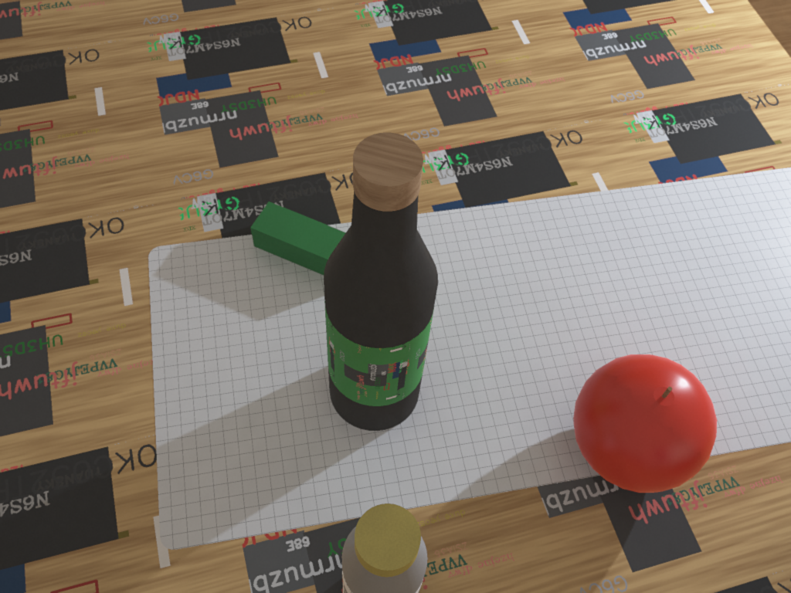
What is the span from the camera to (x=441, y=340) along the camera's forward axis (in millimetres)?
565

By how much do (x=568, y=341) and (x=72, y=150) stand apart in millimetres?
406

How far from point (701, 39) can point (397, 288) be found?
49.7 cm

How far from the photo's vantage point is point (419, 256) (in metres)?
0.397

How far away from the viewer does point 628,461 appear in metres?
0.465

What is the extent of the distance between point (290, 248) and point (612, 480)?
26.6cm

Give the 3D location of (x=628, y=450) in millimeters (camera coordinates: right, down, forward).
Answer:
(132, 87, 463)

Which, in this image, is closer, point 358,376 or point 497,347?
point 358,376

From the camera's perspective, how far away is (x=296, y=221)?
58.4cm

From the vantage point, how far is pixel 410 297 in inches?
15.91

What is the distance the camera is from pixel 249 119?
26.13 inches

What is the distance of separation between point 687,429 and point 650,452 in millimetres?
25

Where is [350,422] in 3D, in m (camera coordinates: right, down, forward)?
(-0.029, 0.082, 0.527)

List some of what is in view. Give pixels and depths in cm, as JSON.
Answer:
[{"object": "block", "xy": [295, 237], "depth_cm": 57.6}]

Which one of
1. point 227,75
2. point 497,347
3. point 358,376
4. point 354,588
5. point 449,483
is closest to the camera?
point 354,588

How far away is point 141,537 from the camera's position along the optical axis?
0.486 meters

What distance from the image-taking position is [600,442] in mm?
473

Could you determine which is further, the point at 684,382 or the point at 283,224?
the point at 283,224
